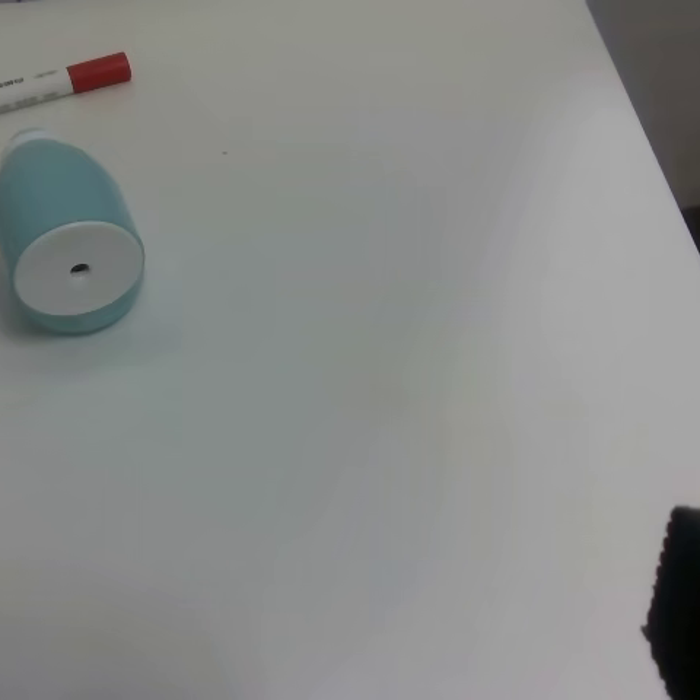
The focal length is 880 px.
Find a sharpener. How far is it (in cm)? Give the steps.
Pixel: (64, 239)
Endpoints: (1, 251), (125, 208)
Size in the image = sqrt((125 - 1)^2 + (251 - 208)^2) = 131 px
Physical size ≈ 5.7 cm
Distance from the camera = focal length * physical size / size in the image = 880 * 5.7 / 131 = 38.3 cm
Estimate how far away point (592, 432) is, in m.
0.39
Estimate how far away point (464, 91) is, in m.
0.54
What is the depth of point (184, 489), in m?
0.39
